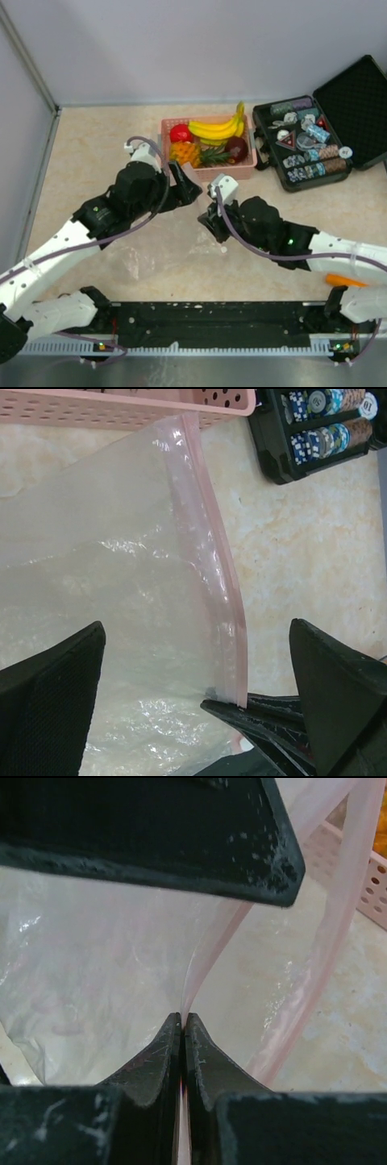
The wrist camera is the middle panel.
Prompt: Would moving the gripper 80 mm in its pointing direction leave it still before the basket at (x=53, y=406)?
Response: Yes.

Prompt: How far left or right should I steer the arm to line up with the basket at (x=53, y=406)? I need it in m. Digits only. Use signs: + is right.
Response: -0.113

